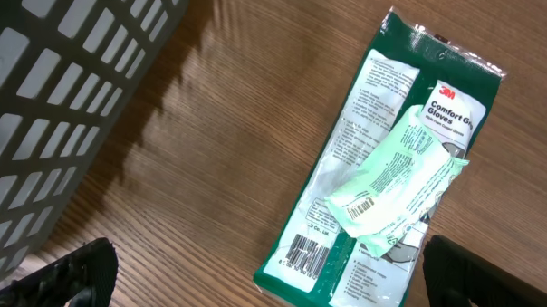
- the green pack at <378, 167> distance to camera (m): 0.251
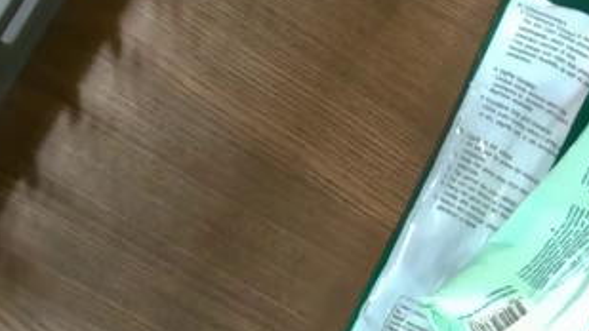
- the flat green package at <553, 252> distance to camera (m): 0.246
